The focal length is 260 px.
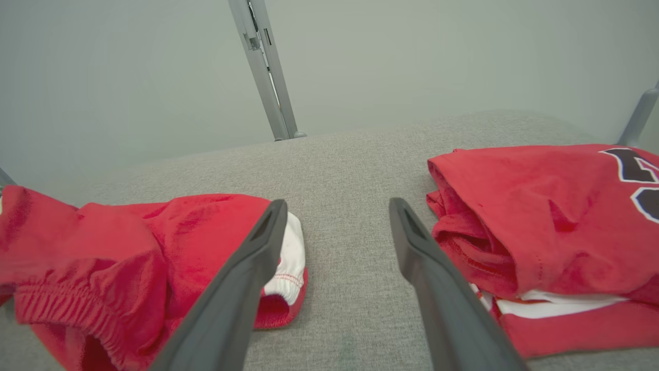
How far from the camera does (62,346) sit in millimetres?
148

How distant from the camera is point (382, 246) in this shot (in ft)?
0.68

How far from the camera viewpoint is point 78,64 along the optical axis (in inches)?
24.27

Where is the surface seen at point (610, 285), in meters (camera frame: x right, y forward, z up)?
(0.155, 0.134, -0.055)

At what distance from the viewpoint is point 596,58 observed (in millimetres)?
589

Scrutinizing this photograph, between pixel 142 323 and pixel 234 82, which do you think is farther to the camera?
pixel 234 82

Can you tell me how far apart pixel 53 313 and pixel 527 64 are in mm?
857

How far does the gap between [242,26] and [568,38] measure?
2.455 feet

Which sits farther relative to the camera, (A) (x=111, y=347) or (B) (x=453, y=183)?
(B) (x=453, y=183)

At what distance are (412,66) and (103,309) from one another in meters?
0.68

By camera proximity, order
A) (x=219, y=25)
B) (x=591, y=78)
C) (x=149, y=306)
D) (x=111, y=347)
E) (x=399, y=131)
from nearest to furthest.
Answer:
1. (x=111, y=347)
2. (x=149, y=306)
3. (x=399, y=131)
4. (x=219, y=25)
5. (x=591, y=78)

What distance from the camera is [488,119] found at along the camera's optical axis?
1.221ft

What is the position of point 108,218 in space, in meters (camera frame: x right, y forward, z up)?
(-0.179, 0.202, -0.027)

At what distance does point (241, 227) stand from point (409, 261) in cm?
17.0

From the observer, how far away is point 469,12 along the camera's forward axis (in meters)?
0.55

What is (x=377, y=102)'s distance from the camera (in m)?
0.68

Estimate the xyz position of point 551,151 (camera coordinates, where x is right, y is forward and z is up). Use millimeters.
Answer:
(192, 218, 29)

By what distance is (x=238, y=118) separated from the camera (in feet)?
2.29

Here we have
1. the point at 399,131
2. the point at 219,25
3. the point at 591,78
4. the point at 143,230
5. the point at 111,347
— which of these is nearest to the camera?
the point at 111,347

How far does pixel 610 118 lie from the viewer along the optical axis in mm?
675

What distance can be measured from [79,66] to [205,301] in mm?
884

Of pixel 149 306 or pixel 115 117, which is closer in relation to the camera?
pixel 149 306

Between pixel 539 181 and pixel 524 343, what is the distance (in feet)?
0.42
